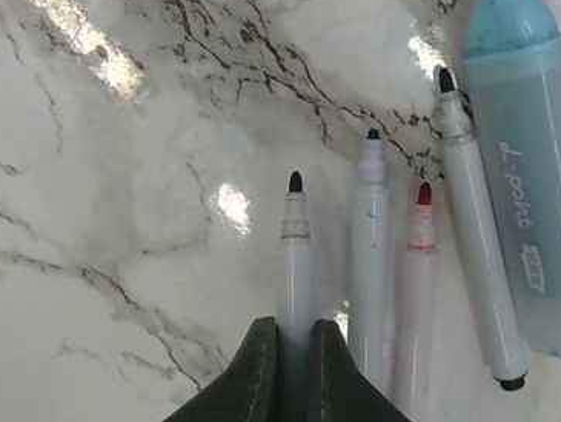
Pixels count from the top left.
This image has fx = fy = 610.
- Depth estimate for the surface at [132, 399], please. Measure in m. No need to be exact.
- 0.18 metres
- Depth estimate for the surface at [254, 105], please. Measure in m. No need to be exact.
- 0.15 metres
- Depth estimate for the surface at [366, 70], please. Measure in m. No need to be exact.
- 0.15 metres
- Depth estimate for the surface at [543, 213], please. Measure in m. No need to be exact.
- 0.13 metres
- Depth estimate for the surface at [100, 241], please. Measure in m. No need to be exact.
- 0.17 metres
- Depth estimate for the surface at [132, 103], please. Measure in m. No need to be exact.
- 0.15 metres
